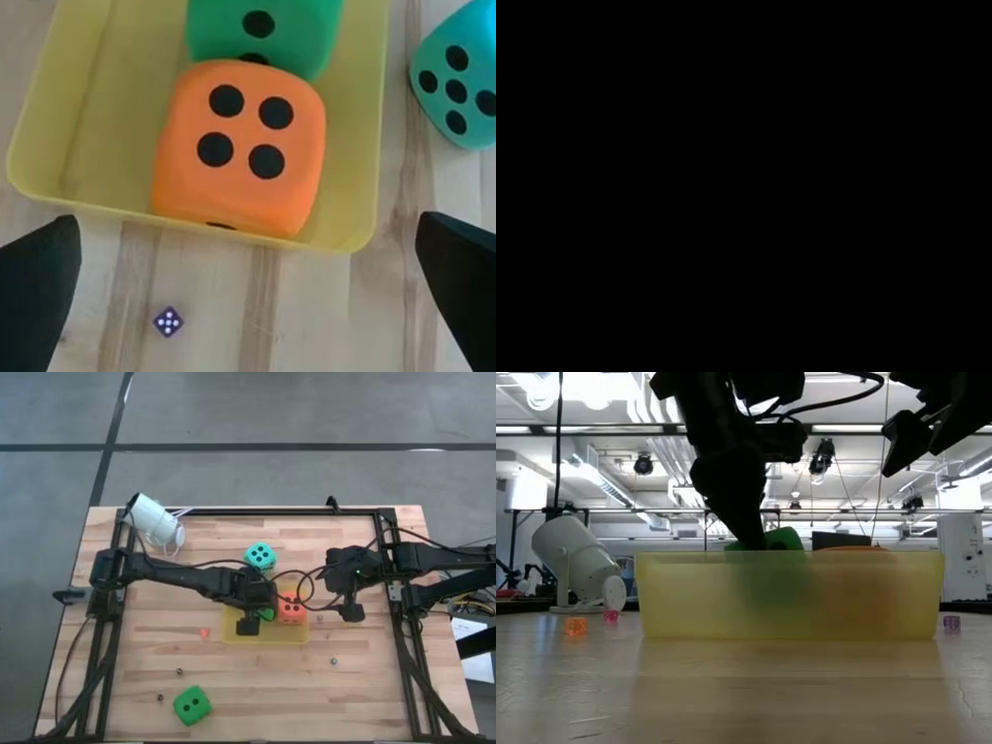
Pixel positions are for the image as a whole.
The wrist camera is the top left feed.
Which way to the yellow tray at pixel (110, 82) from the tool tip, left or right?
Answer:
Left.
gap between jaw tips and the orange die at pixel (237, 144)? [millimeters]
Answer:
114mm.
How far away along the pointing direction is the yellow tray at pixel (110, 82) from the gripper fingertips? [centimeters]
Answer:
21.6cm.
